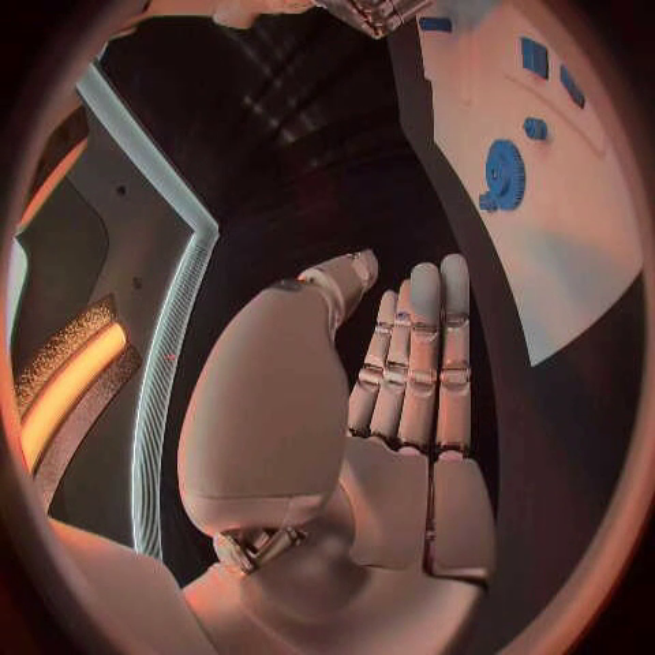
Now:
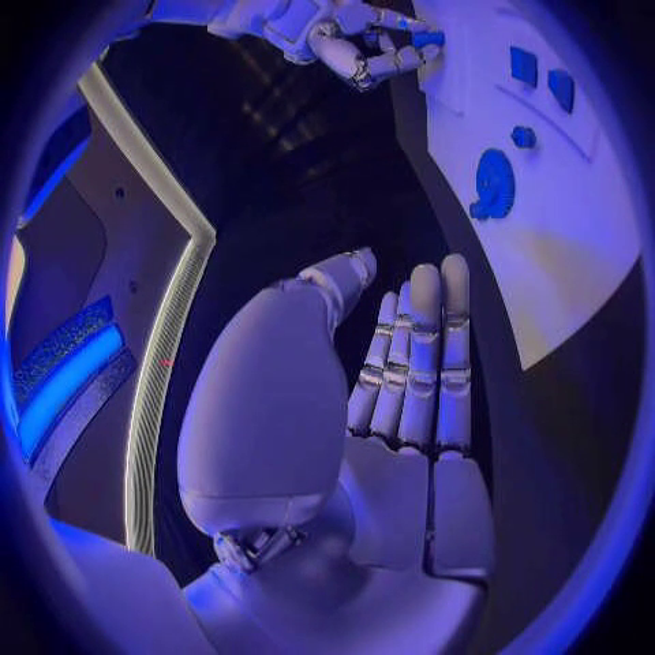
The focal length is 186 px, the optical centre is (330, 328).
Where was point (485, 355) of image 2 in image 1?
[493, 351]
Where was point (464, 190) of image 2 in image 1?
[473, 180]
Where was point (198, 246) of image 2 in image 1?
[201, 241]
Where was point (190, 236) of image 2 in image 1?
[192, 231]
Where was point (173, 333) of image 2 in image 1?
[178, 329]
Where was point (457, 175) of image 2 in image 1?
[465, 165]
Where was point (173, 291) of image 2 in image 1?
[177, 287]
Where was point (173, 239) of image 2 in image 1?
[176, 235]
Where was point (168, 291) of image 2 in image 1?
[171, 287]
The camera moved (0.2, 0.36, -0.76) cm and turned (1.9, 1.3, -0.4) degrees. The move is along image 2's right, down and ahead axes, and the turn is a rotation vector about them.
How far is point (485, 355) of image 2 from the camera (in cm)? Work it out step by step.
Same point in image 1: (493, 351)
Lens distortion: too large to triangulate
Depth ≈ 24.4 cm
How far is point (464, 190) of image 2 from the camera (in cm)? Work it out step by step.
Same point in image 1: (473, 180)
Lens distortion: too large to triangulate
Depth ≈ 21.7 cm
